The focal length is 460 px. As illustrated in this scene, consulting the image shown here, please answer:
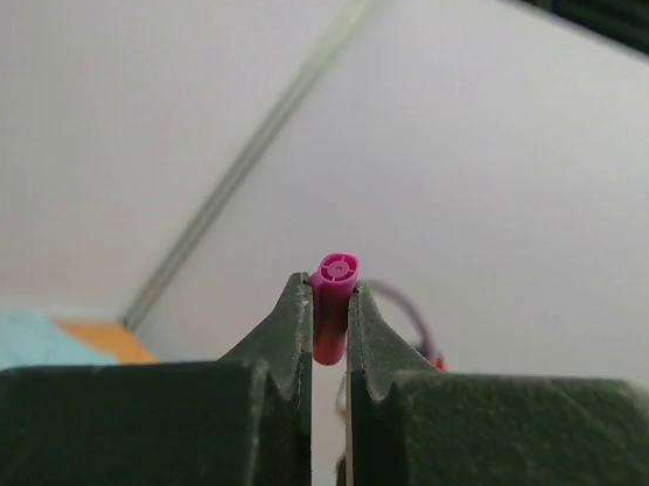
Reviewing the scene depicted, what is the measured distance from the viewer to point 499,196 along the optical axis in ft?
2.492

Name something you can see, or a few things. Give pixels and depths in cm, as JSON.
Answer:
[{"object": "magenta cap", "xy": [336, 276], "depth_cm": 13.3}]

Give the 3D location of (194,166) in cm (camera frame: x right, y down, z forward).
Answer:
(-23.8, -14.1, 83.7)

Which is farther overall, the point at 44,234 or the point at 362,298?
the point at 44,234

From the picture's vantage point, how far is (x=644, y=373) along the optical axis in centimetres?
64.9

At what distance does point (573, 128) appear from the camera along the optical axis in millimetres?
741

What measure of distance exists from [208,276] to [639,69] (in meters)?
0.847

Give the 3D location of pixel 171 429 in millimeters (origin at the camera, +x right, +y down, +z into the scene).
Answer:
(-11, 13, 32)

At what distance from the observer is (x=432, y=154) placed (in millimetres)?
810

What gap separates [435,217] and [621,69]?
1.291 ft

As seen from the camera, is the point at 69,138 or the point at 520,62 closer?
the point at 69,138

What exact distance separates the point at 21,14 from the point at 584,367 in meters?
0.854

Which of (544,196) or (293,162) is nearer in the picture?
(544,196)

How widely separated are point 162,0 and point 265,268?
0.472 meters

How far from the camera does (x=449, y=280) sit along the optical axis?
759 mm

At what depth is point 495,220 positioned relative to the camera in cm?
75.4

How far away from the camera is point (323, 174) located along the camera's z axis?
870 millimetres

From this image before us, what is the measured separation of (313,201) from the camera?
86.6 cm
